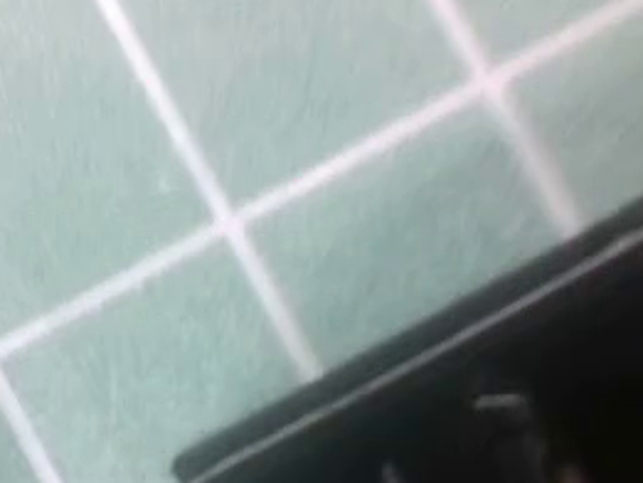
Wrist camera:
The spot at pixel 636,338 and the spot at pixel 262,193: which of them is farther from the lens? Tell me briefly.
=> The more distant is the spot at pixel 262,193.
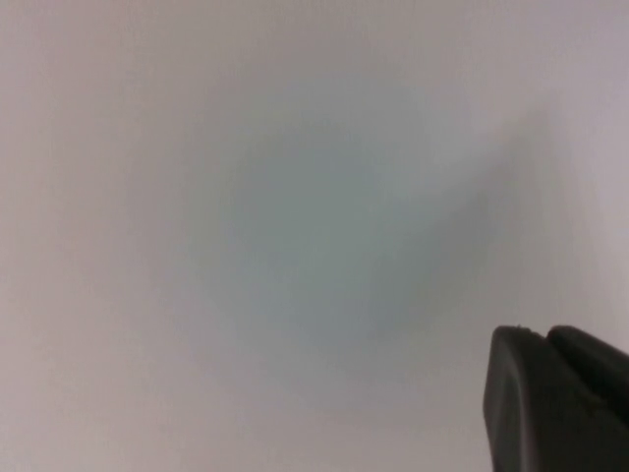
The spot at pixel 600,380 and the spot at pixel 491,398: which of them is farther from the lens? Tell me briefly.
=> The more distant is the spot at pixel 491,398.
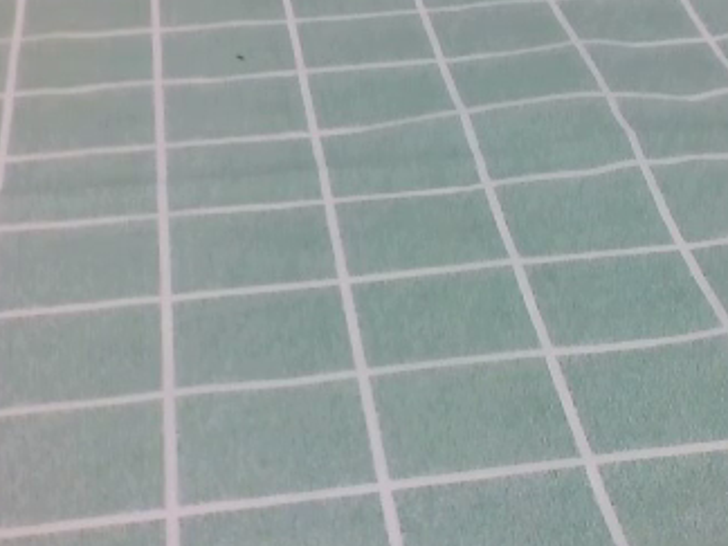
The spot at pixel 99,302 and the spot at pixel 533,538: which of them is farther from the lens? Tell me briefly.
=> The more distant is the spot at pixel 99,302.
